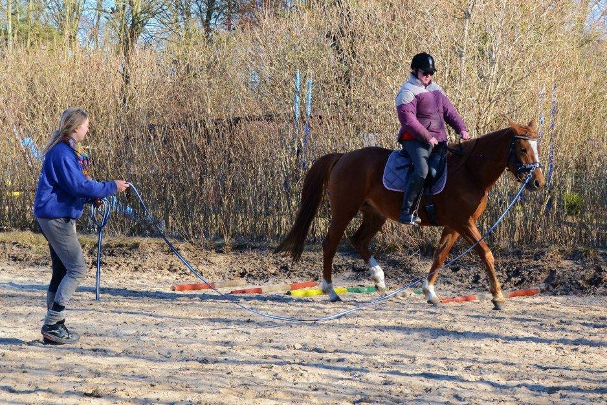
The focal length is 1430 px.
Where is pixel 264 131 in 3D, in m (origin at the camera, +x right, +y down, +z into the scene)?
(-0.62, -1.15, 23.00)

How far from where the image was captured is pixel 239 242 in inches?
898

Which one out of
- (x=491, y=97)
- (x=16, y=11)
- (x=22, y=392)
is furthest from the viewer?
(x=16, y=11)

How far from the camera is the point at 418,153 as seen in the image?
48.4 ft

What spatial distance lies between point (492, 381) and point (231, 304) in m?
6.29

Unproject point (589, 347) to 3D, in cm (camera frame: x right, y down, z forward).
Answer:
(235, 119, 1174)

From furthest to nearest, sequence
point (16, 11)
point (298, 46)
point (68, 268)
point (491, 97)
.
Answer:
point (16, 11) → point (298, 46) → point (491, 97) → point (68, 268)

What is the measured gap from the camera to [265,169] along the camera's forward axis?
2286cm

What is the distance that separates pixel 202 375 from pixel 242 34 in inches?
806

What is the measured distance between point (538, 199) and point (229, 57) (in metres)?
8.99

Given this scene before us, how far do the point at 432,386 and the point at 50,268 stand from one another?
12459 mm

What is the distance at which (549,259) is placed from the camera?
61.1 feet

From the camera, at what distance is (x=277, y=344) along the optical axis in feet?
38.7

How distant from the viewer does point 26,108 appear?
89.2 feet

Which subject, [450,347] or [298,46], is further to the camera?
[298,46]

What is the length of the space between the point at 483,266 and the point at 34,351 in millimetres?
8777

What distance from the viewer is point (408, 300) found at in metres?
16.1

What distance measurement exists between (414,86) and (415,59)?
282 millimetres

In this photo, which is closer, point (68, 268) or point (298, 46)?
point (68, 268)

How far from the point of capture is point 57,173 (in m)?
11.3

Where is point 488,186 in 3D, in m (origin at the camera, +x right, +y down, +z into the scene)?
(1.93, -0.17, 14.91)

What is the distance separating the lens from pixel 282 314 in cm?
1459

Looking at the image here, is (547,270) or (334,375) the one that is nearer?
(334,375)
